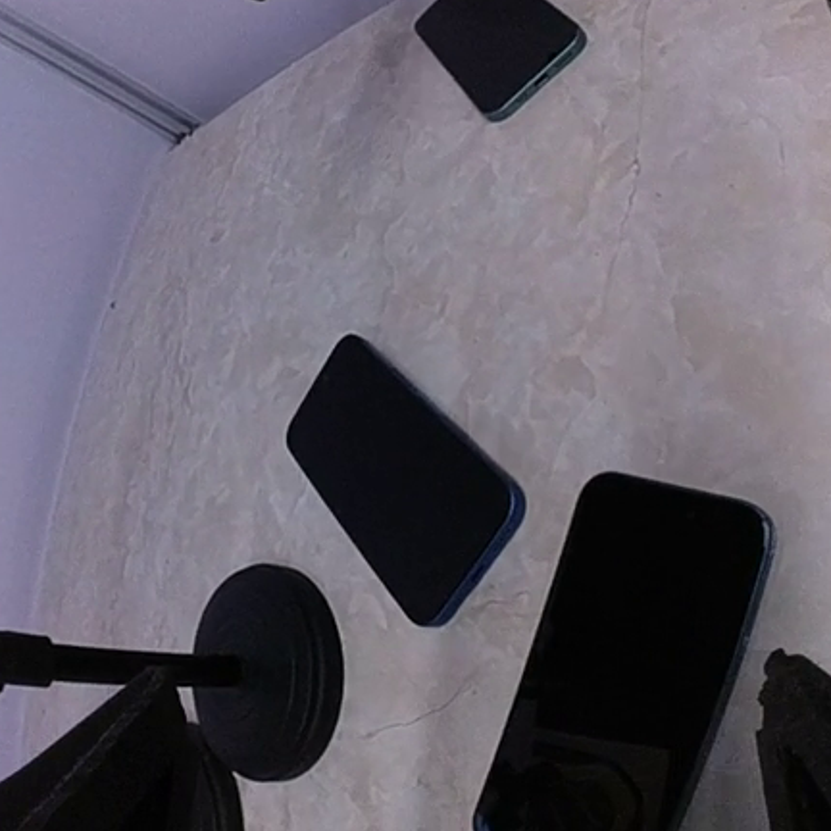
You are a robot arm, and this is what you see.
jaw tip to the clamp stand seen at [264, 668] distance ... 9.1 in.
L/R offset to the phone seen at [662, 568] ... Right 2.4 in.
the phone seen at [662, 568] distance along gripper axis ... 3.7 in.
